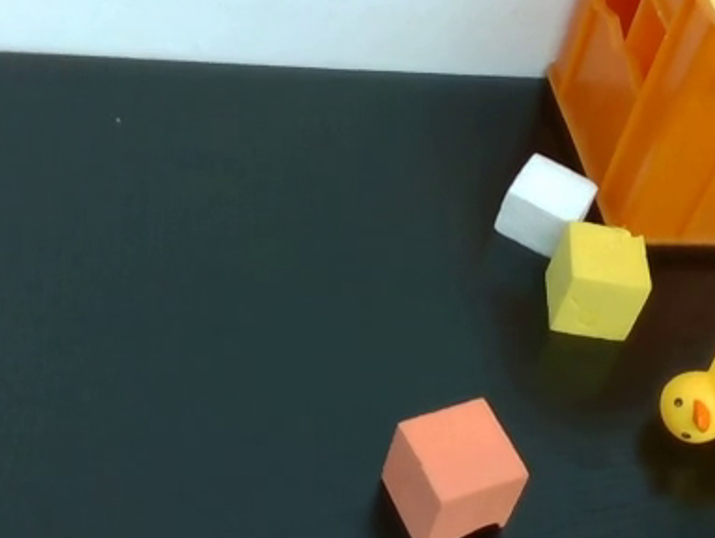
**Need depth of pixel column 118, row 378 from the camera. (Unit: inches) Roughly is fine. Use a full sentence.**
Relative to the camera, pixel column 118, row 378 sits at a depth of 18 in.

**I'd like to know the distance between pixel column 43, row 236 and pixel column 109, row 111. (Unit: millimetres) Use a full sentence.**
A string stretched from pixel column 43, row 236 to pixel column 109, row 111 would measure 96 mm.

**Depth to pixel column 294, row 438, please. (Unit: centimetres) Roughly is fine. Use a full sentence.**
The estimated depth of pixel column 294, row 438 from the camera is 46 cm.

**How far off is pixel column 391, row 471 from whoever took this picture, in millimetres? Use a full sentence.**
Pixel column 391, row 471 sits 438 mm from the camera.

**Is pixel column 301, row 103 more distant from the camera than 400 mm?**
yes

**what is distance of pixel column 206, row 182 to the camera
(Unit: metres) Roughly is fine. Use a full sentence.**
From the viewpoint of this photo, pixel column 206, row 182 is 0.56 m away.

